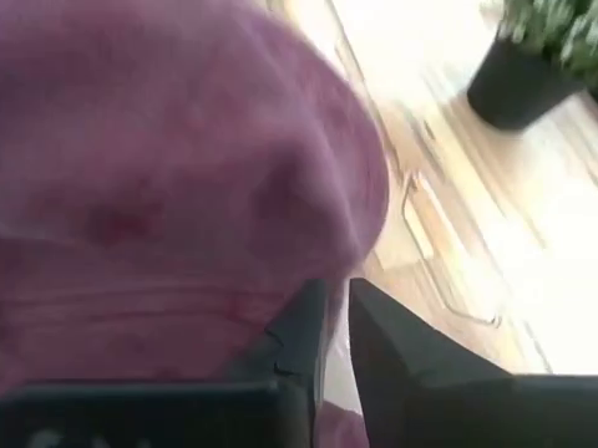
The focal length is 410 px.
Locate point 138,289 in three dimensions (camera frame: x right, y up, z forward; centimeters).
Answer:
(-6.3, -2.6, 15.9)

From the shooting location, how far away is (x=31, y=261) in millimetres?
155

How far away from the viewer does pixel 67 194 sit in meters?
0.153

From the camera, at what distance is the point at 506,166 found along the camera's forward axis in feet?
1.105

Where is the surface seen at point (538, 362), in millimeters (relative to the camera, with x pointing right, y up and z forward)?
(161, -93, 266)

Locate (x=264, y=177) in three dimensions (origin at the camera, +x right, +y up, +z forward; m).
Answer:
(-0.013, 0.018, 0.159)

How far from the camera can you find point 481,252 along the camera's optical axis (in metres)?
0.294

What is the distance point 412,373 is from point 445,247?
0.791ft

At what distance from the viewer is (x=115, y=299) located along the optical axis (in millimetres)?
158

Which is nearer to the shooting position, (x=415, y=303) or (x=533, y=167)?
(x=415, y=303)

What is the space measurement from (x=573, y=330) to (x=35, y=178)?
0.336 metres

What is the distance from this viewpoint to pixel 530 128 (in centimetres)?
36.2

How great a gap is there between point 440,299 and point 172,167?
0.197 metres

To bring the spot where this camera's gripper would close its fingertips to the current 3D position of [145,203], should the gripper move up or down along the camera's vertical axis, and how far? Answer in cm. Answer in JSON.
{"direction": "up", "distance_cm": 2.7}

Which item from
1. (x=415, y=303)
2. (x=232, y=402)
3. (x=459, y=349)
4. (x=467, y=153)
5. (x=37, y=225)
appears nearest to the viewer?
(x=232, y=402)

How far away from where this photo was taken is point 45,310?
0.510 feet

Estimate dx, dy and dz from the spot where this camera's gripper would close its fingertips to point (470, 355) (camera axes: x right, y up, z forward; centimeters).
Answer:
(1.6, -0.2, -4.4)

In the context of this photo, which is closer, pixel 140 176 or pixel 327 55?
pixel 140 176

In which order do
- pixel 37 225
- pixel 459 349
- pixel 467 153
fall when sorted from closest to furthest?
pixel 459 349 → pixel 37 225 → pixel 467 153

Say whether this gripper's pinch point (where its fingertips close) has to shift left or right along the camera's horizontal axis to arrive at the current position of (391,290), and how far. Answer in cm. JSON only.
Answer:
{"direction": "right", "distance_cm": 5.0}

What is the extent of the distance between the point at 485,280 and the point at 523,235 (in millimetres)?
58

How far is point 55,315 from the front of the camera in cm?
15.6

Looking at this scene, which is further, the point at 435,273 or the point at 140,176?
the point at 435,273

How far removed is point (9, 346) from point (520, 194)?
346 millimetres

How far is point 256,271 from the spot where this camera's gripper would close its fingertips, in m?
0.060

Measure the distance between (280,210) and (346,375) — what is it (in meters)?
0.122

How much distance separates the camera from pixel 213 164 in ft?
0.520
